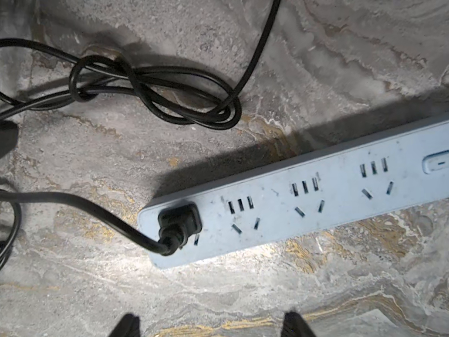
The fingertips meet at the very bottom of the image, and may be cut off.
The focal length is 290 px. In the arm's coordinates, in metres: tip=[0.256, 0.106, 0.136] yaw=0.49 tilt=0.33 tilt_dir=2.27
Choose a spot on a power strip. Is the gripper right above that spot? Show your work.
Power strip: pixel (351, 189)
Spot straight below the gripper: (225, 222)
Gap right in the image: about 0.078 m
Gap up in the image: about 0.023 m
Image right, in the arm's axes = (cos(yaw), sin(yaw)) = (cos(0.49), sin(0.49)) = (0.882, 0.471)
Image up, in the arm's axes = (-sin(yaw), cos(yaw)) = (-0.471, 0.882)
Move = gap right * image right + gap up * image up = 0.078 * (0.882, 0.471) + 0.023 * (-0.471, 0.882) = (0.058, 0.057) m
Goal = tip + move = (0.256, 0.106) + (0.058, 0.057) = (0.314, 0.163) m
Length of the move = sqrt(0.058^2 + 0.057^2) = 0.081 m
Lined up (within 0.02 m)? 0.081 >= 0.02, so no
